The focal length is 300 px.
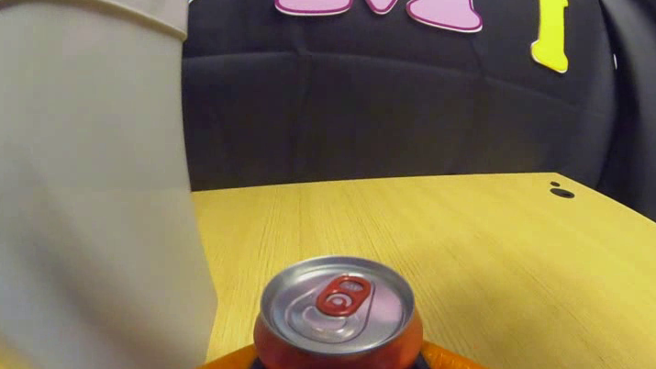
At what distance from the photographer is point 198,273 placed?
207 millimetres

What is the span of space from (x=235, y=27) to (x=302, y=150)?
0.261 metres

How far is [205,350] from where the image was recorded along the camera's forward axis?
0.183 metres

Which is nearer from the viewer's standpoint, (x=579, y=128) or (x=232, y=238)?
(x=232, y=238)

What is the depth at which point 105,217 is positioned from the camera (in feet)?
0.349

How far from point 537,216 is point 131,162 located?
0.515m

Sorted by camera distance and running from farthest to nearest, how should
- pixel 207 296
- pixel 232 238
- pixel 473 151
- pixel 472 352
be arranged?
pixel 473 151 → pixel 232 238 → pixel 207 296 → pixel 472 352

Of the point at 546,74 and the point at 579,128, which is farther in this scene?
the point at 579,128

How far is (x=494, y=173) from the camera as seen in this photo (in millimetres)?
587

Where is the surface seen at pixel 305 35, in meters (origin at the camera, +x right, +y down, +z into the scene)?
(-0.036, -0.261, 0.396)

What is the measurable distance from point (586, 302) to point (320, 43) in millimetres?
519

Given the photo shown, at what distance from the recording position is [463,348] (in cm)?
17.3

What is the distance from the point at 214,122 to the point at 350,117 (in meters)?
0.223

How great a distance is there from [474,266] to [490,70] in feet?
1.398

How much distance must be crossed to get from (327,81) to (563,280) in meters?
0.451

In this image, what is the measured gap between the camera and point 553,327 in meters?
0.174

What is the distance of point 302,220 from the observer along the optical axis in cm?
39.4

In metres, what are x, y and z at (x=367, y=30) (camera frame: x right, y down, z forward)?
(0.058, -0.279, 0.404)

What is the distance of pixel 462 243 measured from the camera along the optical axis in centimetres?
32.3

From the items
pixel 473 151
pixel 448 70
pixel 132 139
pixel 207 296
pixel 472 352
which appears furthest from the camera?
pixel 473 151

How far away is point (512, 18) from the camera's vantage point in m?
0.410

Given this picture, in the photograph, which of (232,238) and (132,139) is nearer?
(132,139)

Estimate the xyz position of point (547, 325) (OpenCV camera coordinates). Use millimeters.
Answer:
(197, 137, 179)
